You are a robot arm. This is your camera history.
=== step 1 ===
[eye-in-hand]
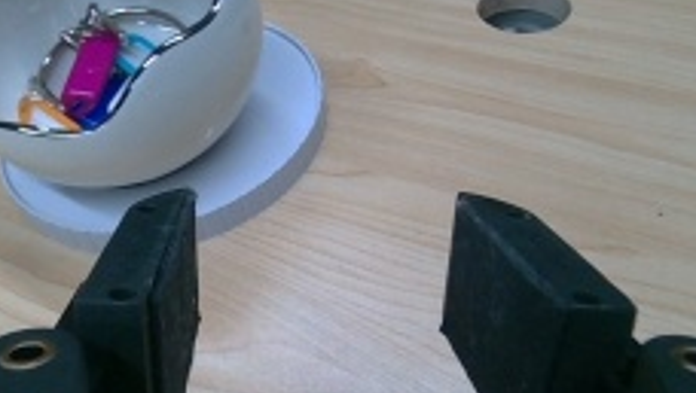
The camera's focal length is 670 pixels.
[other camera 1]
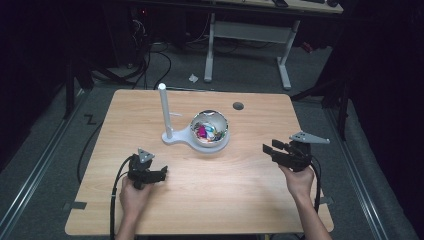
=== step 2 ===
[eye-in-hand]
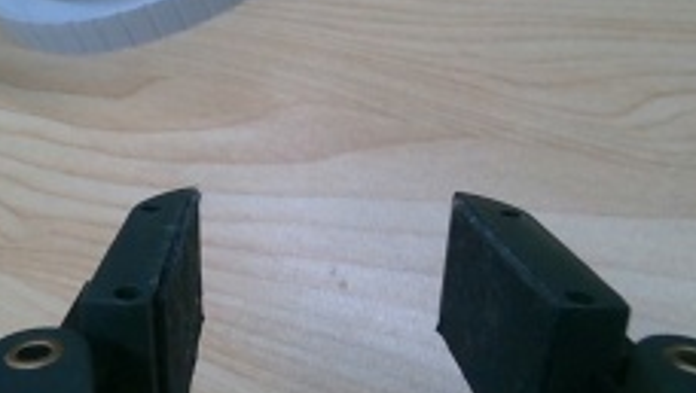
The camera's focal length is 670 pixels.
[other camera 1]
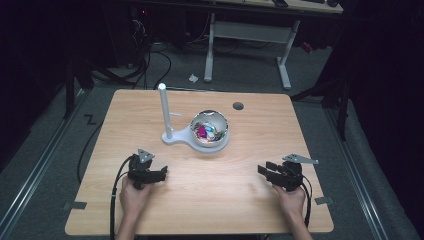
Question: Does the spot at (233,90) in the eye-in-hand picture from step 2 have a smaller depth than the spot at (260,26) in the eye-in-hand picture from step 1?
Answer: Yes.

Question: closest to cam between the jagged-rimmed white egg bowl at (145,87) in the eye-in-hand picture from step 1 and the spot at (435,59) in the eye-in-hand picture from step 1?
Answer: jagged-rimmed white egg bowl at (145,87) in the eye-in-hand picture from step 1

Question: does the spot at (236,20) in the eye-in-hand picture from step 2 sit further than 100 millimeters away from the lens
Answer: Yes.

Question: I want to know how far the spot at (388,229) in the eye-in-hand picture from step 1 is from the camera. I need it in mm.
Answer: 284

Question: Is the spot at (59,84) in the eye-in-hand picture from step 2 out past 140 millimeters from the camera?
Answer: Yes.

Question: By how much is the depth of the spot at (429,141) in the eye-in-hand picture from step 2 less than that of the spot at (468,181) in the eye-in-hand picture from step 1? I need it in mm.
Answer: 113

